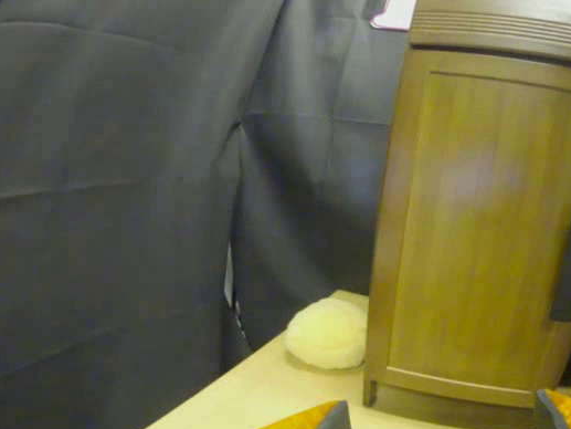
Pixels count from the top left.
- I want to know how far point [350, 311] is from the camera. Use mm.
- Point [350, 311] sits about 697 mm away.
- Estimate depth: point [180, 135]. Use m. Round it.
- 0.92 m, roughly.
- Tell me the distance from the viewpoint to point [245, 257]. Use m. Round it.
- The camera is 1.18 m from point [245, 257].
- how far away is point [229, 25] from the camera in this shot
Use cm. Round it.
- Maybe 95 cm.
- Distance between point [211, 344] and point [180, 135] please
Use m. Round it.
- The distance is about 0.72 m.
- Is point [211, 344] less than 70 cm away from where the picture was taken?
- no
